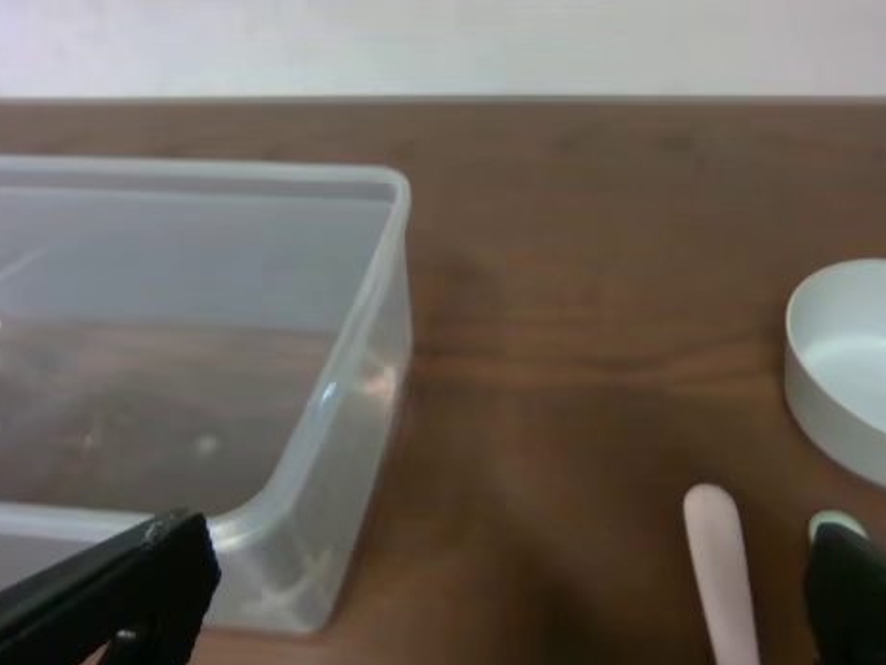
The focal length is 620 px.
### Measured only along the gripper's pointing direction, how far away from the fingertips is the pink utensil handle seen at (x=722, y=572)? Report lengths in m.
Around 0.112 metres

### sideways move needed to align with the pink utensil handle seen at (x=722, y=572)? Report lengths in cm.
8.7 centimetres to the right

